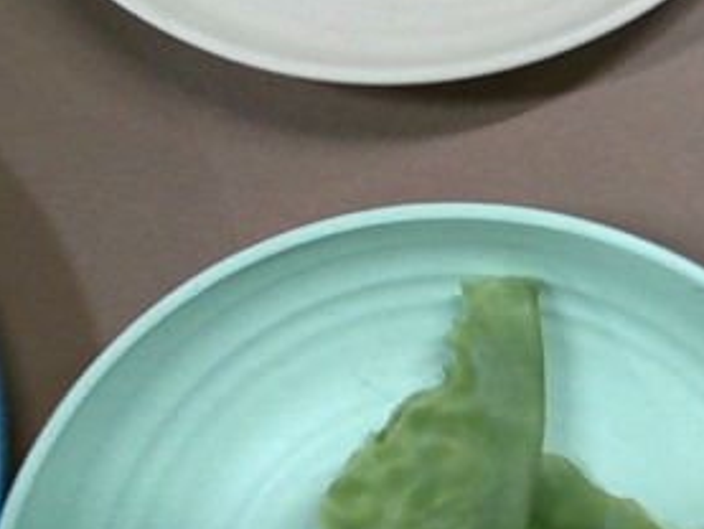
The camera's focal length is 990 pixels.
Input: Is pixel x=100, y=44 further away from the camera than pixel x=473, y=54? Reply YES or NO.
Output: YES.
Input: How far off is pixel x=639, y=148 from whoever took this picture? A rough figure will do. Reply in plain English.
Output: The camera sees pixel x=639, y=148 at a depth of 8 inches.
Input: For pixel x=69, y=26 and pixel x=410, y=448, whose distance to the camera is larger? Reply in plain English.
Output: Between pixel x=69, y=26 and pixel x=410, y=448, the more distant from the lens is pixel x=69, y=26.
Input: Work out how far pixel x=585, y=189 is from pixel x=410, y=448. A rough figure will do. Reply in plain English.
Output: Measured point to point, pixel x=585, y=189 and pixel x=410, y=448 are 3 inches apart.
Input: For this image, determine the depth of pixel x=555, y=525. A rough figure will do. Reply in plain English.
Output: As far as I can tell, pixel x=555, y=525 is 8 inches from the camera.
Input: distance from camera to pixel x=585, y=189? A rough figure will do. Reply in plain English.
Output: Pixel x=585, y=189 has a depth from the camera of 8 inches.
